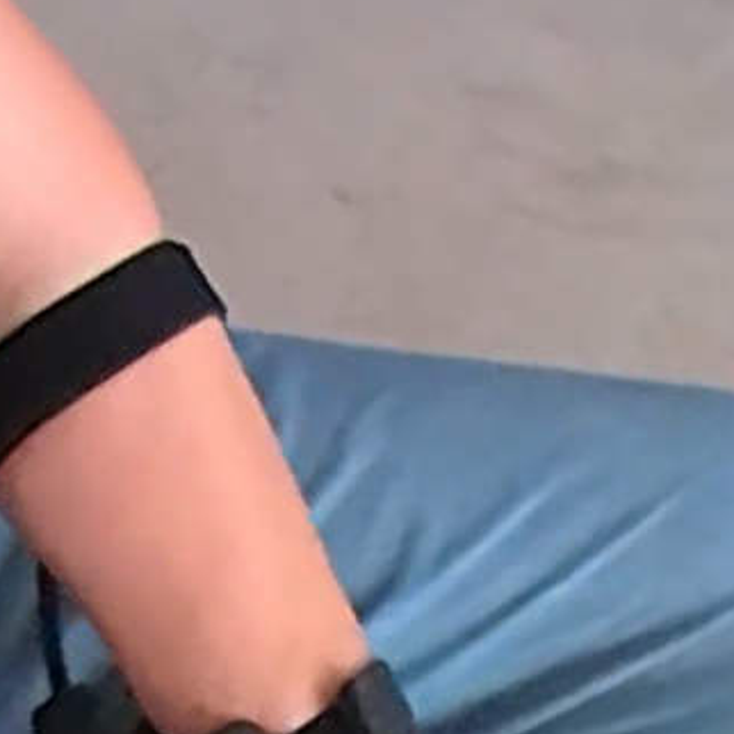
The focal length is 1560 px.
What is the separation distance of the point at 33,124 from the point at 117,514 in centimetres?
8.8

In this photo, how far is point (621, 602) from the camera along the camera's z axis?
46.7cm

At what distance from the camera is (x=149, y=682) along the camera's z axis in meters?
0.37

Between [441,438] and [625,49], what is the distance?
0.91 m

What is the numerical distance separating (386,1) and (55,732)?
3.487 feet

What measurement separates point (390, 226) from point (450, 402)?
75.1 centimetres

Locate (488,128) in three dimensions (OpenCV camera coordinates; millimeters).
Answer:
(101, -197, 1285)

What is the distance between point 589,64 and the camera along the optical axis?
51.87 inches

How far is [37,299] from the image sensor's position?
1.144ft

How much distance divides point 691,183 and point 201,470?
948 millimetres

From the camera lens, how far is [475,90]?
130.7cm

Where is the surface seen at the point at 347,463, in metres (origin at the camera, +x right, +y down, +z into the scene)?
(-0.005, 0.029, 0.474)

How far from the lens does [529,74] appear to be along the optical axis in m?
1.32

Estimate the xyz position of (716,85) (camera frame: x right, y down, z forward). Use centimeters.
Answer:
(29.3, -23.6, 128.5)

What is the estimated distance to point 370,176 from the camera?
4.173 ft

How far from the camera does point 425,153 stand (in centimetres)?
128.0

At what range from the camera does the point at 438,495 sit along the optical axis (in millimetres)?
471
